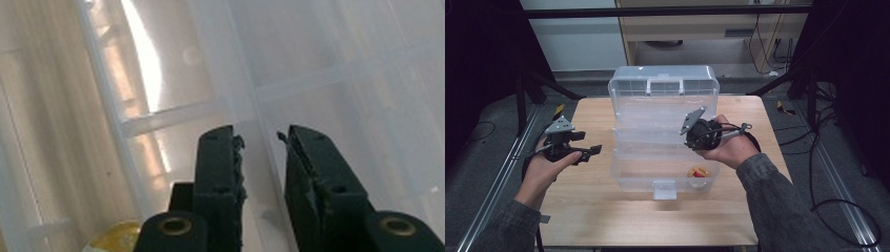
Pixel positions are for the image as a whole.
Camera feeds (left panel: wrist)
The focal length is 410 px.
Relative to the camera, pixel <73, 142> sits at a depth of 10.5 inches.
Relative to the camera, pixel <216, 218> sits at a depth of 3.1 inches.
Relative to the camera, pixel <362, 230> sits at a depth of 2.9 inches.
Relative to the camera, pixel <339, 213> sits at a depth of 3.0 inches.
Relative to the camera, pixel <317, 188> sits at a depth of 3.2 inches.
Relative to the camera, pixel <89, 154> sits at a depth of 10.6 inches.
